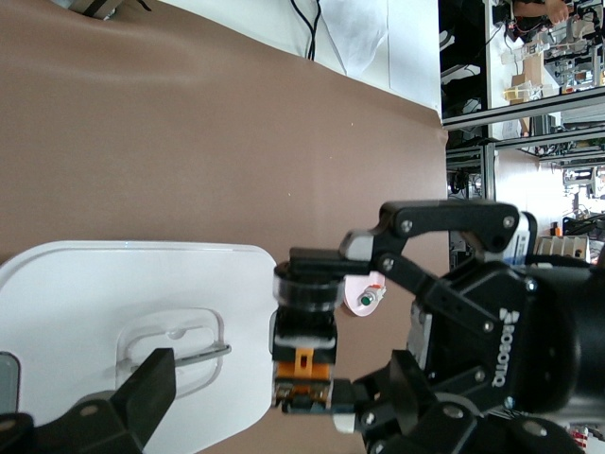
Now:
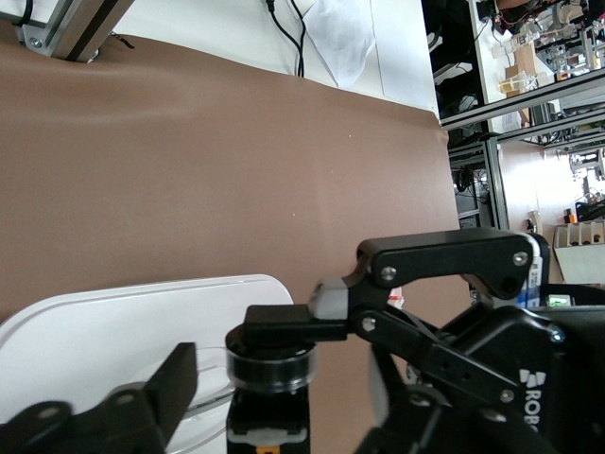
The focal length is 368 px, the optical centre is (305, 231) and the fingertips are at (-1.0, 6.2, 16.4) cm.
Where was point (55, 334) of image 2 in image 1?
[55, 276]
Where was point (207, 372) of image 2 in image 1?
[195, 330]
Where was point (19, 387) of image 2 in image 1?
[19, 322]
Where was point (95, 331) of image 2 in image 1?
[93, 278]
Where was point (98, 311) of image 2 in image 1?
[97, 260]
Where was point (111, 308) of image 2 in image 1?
[110, 259]
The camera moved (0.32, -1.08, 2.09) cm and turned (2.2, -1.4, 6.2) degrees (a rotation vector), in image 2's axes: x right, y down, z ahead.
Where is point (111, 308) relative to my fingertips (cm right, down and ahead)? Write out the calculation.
Same point in image 1: (110, 259)
Lens distortion: small, but there's too little parallax to triangulate reliably
Depth by eye ~ 32.4 cm
Right of the camera ~ -17.3 cm
Down from the camera ~ 6.9 cm
From the fingertips = (right, down, depth) - fingertips = (-17.3, 6.9, 32.4) - (-1.0, 6.2, 16.4) = (-16.3, 0.7, 16.0) cm
Between the fingers? no
